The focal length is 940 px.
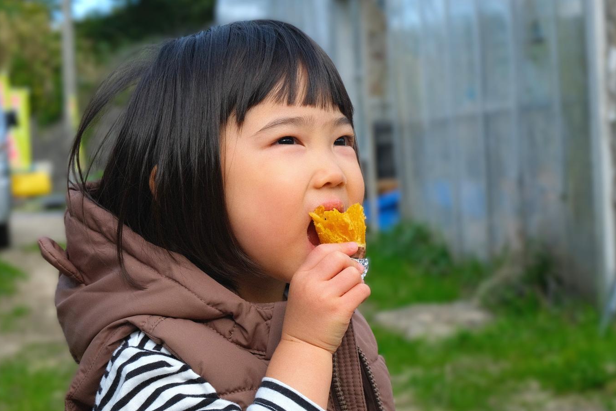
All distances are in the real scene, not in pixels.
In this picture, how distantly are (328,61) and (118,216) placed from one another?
1.41 feet

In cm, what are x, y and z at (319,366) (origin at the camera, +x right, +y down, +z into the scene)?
(2, 22, 130)

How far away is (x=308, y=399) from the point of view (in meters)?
1.26

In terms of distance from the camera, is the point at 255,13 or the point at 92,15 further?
the point at 92,15

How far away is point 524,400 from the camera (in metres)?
4.33

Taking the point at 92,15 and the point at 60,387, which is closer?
the point at 60,387

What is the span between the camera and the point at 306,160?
4.70 feet

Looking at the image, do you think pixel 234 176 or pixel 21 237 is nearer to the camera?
pixel 234 176

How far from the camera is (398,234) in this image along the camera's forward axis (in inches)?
350

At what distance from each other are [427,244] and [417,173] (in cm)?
80

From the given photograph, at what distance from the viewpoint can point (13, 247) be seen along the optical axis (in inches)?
440

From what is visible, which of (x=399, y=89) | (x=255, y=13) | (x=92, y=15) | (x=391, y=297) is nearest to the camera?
(x=391, y=297)

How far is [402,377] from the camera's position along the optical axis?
483 centimetres

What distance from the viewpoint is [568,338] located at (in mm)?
4937

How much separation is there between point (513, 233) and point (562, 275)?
84cm

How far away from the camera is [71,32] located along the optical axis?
21354mm

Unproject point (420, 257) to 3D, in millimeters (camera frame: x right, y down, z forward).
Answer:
(971, 450, 8170)

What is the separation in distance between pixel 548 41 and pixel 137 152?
484 cm

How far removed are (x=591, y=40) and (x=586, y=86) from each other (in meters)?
0.27

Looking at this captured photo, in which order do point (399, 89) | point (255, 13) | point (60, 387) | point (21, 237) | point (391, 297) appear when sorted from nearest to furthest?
point (60, 387)
point (391, 297)
point (399, 89)
point (21, 237)
point (255, 13)

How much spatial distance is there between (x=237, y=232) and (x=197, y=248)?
8 cm

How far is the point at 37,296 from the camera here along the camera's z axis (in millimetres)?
8054

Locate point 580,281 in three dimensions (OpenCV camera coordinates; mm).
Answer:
(1620, 455, 5658)
